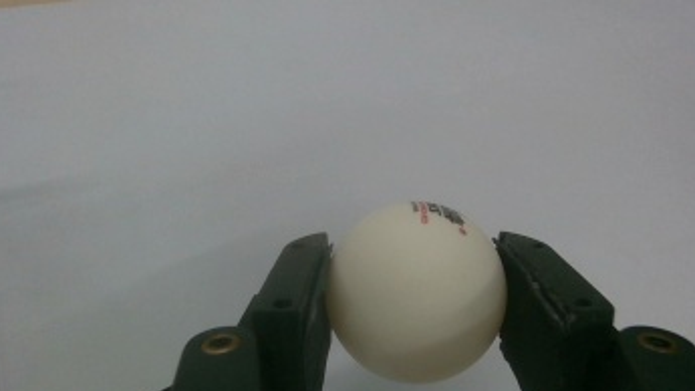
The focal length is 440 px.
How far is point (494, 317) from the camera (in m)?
0.078
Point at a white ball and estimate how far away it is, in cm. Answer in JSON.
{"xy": [415, 297], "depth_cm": 7.3}
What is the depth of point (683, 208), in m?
0.222
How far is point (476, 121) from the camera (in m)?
0.231
